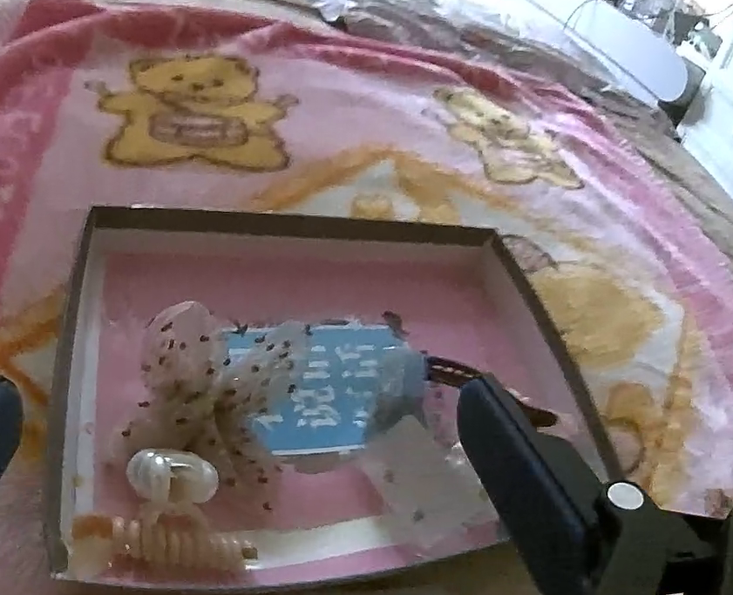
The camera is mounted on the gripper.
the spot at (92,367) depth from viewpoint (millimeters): 262
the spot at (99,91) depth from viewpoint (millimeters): 433
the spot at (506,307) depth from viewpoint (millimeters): 400
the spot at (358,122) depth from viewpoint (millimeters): 541
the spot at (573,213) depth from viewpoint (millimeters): 568
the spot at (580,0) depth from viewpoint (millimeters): 1800
